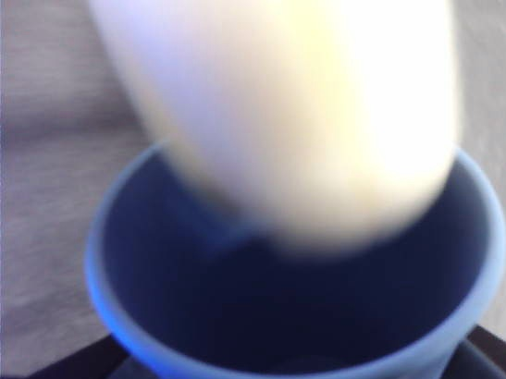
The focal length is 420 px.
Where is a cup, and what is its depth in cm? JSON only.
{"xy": [255, 335], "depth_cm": 14.5}
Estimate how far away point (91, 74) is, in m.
0.150
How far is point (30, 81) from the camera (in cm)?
13.7
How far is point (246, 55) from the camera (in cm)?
11.6
